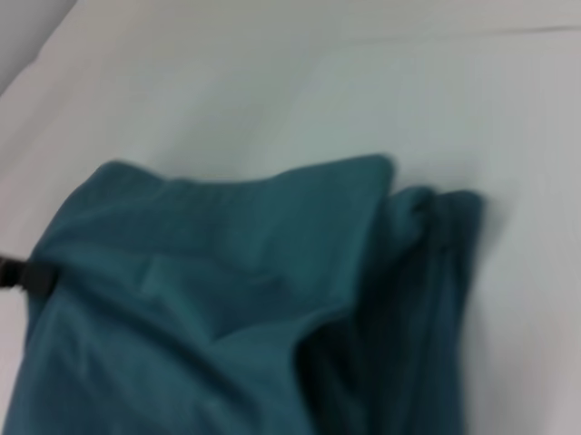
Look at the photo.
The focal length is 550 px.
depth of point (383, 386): 27.9 centimetres.
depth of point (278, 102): 45.2 centimetres.
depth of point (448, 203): 31.3 centimetres.
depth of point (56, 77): 71.3 centimetres.
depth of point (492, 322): 27.0 centimetres.
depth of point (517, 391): 24.8 centimetres.
